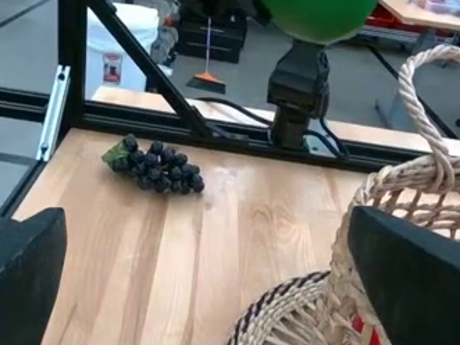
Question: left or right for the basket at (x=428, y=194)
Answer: right

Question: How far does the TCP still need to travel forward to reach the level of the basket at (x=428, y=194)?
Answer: approx. 254 mm

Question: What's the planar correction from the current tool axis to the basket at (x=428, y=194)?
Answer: right 219 mm / down 118 mm

